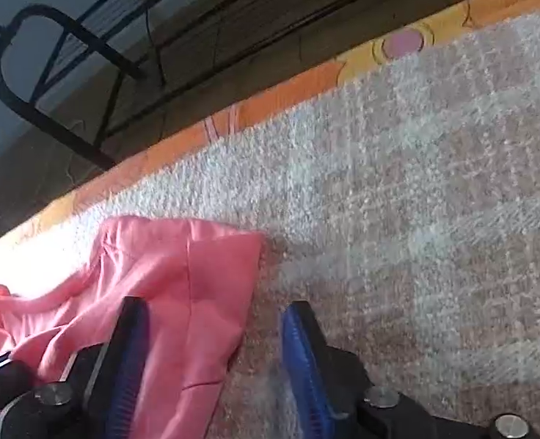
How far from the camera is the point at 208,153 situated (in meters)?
0.21

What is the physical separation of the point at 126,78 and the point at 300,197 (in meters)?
1.13

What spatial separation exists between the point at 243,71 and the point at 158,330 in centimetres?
77.0

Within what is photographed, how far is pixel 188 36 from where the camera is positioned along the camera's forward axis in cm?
103.9

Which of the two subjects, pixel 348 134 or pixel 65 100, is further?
pixel 65 100

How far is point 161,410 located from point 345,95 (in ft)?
0.43

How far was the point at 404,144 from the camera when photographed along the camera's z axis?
13.9 centimetres

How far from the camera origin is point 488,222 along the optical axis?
0.11m

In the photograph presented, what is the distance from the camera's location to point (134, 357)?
0.337 ft

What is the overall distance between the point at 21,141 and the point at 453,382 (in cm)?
185.6

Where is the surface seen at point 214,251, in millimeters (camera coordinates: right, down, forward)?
(-19, 11, 157)

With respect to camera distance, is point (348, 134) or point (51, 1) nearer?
point (348, 134)

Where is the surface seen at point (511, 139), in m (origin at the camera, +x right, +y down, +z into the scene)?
(0.070, -0.021, 0.116)

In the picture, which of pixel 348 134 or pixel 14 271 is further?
pixel 14 271

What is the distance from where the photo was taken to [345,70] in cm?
17.8

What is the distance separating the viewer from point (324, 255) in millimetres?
140

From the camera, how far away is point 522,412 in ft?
0.28

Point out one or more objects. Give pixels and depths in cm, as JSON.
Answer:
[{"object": "checked beige blanket", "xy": [535, 233], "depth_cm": 10.1}]
